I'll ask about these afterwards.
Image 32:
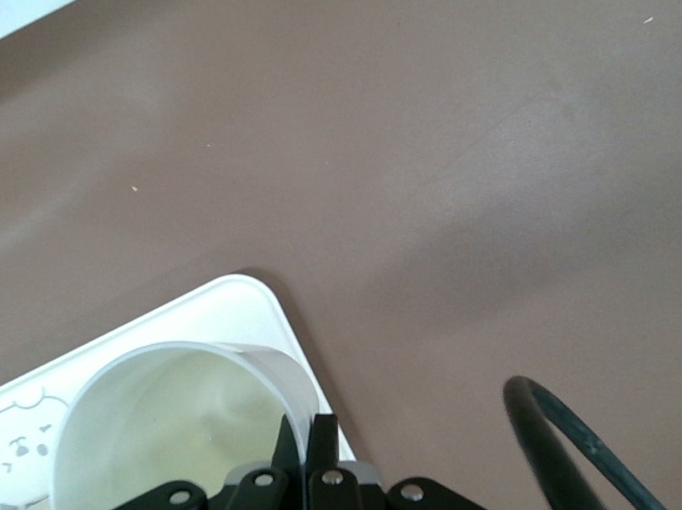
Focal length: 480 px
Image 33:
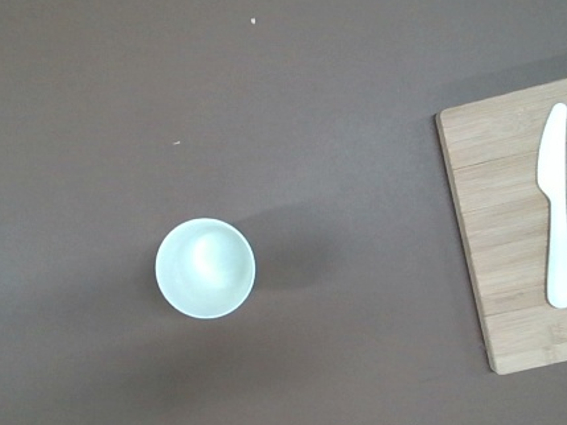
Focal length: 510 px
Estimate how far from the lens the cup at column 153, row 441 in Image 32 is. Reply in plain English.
Close to 16.4 centimeters.
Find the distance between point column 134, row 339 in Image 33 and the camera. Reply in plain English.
46.4 centimeters, roughly.
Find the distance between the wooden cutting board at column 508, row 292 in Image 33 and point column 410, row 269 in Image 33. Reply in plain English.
About 8.4 centimeters, straight-line.
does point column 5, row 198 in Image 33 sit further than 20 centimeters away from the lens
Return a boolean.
True
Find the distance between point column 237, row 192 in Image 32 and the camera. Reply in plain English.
35.4 centimeters.
